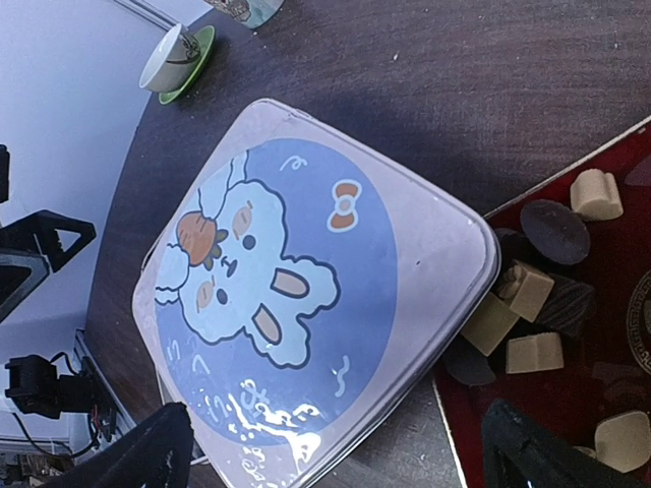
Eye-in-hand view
Would you be wrong to say the red tray at pixel column 604, row 381 is in neither the centre nor the right of the picture? yes
Is the part of the red tray at pixel column 604, row 381 lost if only the left half of the frame is kept? yes
If the right half of the photo were blacked out, could you still see the tan cube at pixel column 491, row 320? no
Would someone who claims the tan cube at pixel column 491, row 320 lies left of the image centre be mistaken? yes
